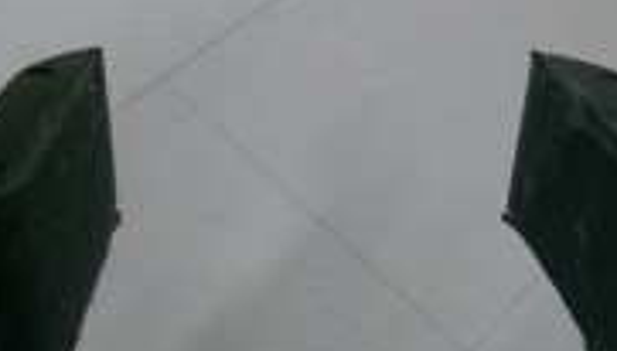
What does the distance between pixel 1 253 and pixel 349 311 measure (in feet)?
0.282

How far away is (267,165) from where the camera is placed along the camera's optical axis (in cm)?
16.6

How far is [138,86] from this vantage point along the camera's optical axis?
174mm

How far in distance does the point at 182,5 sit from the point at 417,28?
0.197 feet

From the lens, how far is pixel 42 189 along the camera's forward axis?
0.272ft

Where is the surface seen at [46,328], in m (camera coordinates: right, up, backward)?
(-0.030, -0.018, -0.084)

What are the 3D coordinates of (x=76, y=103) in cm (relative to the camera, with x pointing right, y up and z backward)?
(-3.1, 0.9, -9.6)

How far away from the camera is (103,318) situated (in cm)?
14.6

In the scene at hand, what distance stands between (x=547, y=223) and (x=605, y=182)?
16 millimetres

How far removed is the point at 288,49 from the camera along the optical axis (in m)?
0.182

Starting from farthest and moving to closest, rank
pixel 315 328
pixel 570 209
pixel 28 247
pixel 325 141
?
pixel 325 141 → pixel 315 328 → pixel 570 209 → pixel 28 247

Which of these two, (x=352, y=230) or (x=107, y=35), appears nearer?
(x=352, y=230)

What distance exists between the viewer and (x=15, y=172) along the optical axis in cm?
7.9

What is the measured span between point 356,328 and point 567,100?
68 millimetres

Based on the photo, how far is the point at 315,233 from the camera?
15.8cm

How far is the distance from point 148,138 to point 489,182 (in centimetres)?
7.7

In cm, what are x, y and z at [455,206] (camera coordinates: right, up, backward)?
(3.1, -0.7, -16.3)

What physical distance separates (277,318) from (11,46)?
95 millimetres

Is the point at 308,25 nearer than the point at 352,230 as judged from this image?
No

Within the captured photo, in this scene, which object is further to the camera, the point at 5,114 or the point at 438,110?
the point at 438,110

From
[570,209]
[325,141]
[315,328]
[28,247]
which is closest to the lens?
[28,247]

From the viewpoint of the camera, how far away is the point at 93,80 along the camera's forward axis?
0.342 feet

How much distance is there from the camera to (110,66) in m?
0.177
